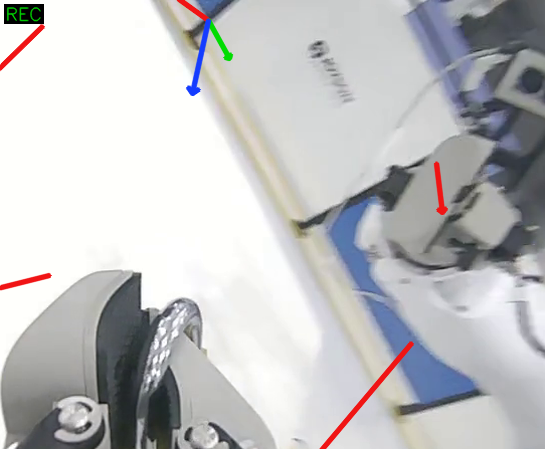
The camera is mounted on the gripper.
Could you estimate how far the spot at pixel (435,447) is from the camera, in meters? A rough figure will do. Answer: 4.0
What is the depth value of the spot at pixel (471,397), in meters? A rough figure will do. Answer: 3.8
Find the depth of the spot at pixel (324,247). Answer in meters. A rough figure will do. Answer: 3.7
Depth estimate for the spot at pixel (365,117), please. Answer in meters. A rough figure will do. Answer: 3.4
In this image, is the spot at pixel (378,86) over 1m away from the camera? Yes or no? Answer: yes
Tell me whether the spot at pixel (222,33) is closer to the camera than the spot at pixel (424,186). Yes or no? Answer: no
